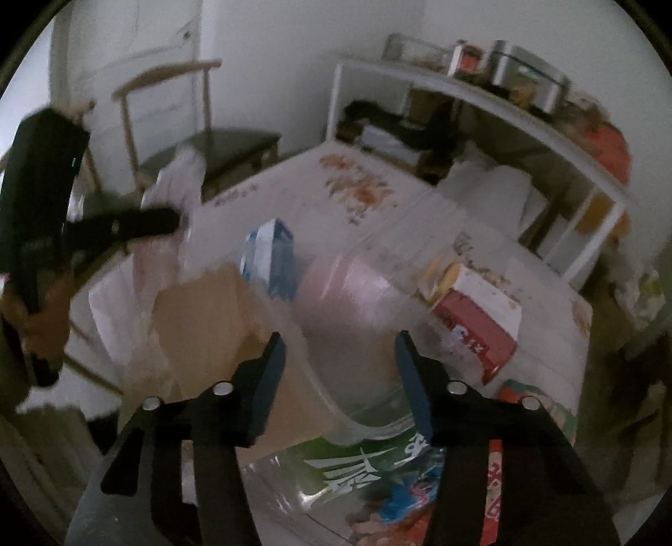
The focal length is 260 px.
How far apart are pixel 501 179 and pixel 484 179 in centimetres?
9.1

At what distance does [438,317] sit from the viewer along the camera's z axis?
223mm

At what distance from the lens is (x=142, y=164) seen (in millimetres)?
578

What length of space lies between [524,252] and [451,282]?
27.5cm

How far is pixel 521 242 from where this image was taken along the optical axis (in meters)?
1.105

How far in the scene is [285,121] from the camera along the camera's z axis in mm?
1371

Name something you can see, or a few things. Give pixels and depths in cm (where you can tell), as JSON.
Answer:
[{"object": "clear plastic container", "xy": [361, 319]}, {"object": "blue-white box", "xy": [271, 255]}, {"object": "red box", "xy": [478, 323], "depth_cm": 21.0}]

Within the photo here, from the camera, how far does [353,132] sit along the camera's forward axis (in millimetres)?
1169

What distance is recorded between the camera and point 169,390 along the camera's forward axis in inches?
7.02

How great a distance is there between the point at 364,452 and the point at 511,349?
0.160 metres

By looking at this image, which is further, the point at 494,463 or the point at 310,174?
the point at 310,174

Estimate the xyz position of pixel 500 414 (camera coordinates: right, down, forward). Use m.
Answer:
(0.051, 0.045, 0.063)

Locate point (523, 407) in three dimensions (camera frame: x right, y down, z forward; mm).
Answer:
(61, 45, 64)

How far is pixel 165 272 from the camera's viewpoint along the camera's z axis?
0.138 metres

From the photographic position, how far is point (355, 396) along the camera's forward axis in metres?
0.212

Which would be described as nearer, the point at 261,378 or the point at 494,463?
the point at 261,378

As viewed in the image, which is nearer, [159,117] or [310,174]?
[310,174]

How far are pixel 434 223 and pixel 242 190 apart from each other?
33.2 centimetres
